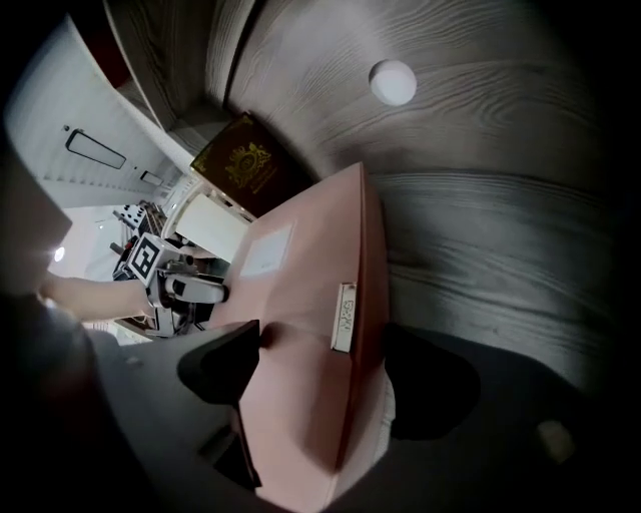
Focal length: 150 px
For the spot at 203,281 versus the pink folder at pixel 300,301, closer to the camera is the pink folder at pixel 300,301.
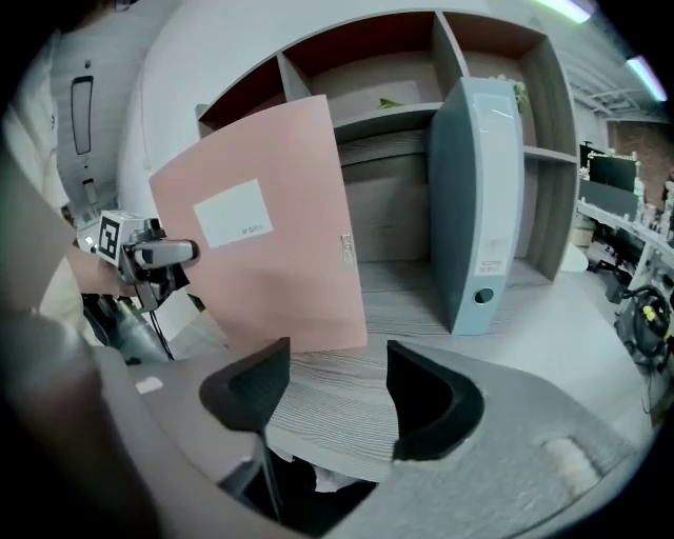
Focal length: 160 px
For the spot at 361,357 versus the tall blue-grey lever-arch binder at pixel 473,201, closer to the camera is the tall blue-grey lever-arch binder at pixel 473,201.
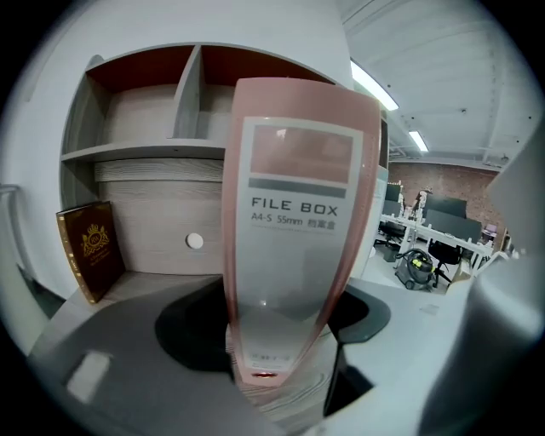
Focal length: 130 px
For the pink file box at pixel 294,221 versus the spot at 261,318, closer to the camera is the pink file box at pixel 294,221.
